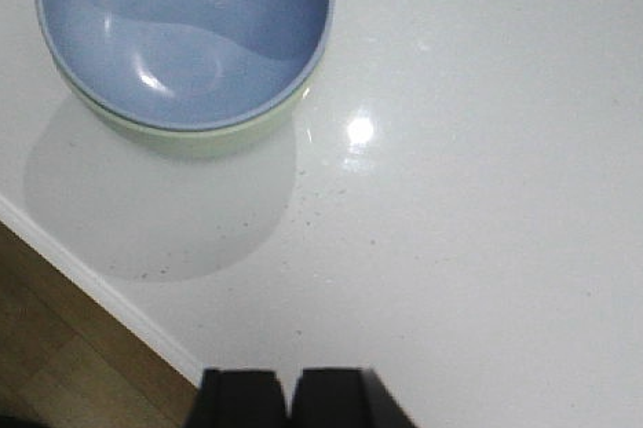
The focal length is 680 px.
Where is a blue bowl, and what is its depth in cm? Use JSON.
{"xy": [185, 26], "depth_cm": 36.8}
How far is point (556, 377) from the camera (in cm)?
32.6
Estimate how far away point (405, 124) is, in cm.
37.7
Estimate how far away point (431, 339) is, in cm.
33.0
